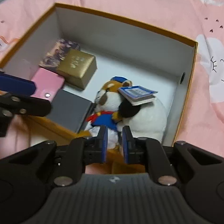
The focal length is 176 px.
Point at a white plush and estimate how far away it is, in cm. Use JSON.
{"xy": [149, 115], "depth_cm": 26.0}
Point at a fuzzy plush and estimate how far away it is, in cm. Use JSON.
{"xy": [111, 100], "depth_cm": 27.7}
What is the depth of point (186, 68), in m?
0.32
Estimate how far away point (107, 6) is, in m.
0.45
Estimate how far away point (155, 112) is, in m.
0.27
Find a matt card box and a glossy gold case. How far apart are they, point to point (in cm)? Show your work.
Matt card box: pixel (118, 32), depth ≈ 32.1 cm
Glossy gold case: pixel (77, 66), depth ≈ 32.3 cm
Gap across the image ≈ 10.2 cm
Depth gap = 32.3 - 32.1 = 0.2 cm
Straight-line distance = √(gap across the image² + depth gap²) = √(10.2² + 0.2²) = 10.2 cm
